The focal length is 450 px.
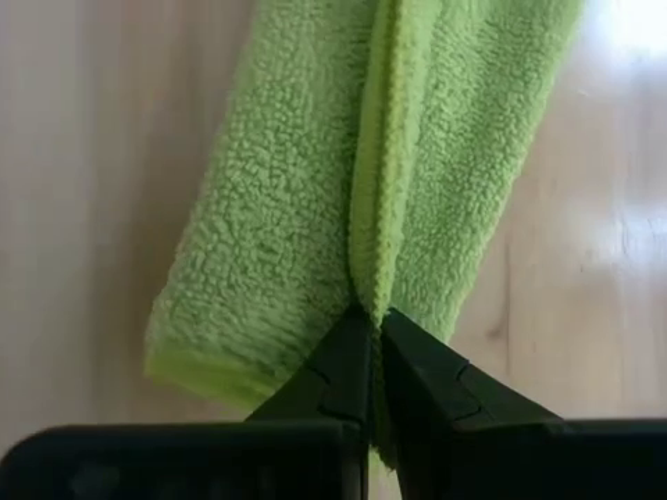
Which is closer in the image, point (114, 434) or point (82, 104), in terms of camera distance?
point (114, 434)

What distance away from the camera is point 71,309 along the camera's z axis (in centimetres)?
10.3

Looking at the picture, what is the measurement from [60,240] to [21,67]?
3.9 cm

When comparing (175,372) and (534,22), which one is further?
(534,22)

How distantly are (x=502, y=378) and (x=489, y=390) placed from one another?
7.6 centimetres

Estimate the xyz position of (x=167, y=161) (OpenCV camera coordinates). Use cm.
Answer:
(-4.0, -2.1, 10.9)

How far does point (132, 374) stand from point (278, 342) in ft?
0.119

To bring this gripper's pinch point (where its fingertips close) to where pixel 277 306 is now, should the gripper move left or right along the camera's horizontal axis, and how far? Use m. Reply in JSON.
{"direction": "left", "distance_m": 0.025}

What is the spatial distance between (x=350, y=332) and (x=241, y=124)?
0.054m

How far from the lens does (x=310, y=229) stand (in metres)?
0.106

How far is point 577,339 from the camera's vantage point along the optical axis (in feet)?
0.467

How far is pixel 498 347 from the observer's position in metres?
0.134

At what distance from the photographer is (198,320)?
97 millimetres

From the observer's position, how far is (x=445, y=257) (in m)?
0.115

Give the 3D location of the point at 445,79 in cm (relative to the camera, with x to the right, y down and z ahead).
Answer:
(3.0, -4.6, 12.1)

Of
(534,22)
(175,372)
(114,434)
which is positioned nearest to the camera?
(114,434)

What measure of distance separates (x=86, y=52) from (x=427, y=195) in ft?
0.288

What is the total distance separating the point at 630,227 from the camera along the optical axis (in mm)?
150

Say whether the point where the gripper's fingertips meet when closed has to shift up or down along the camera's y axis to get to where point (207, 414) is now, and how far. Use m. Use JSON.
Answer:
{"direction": "down", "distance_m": 0.022}

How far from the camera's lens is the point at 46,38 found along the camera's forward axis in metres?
0.102

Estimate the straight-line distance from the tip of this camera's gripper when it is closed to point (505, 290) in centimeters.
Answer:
4.8

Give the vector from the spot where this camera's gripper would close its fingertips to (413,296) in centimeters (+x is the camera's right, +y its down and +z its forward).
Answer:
(0.8, -0.6, 0.3)

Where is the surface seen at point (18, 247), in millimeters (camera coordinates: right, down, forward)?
(-69, 0, 100)

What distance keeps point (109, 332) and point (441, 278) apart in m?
0.080

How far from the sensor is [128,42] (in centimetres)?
10.7

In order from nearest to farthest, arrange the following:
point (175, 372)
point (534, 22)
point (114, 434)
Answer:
point (114, 434) → point (175, 372) → point (534, 22)
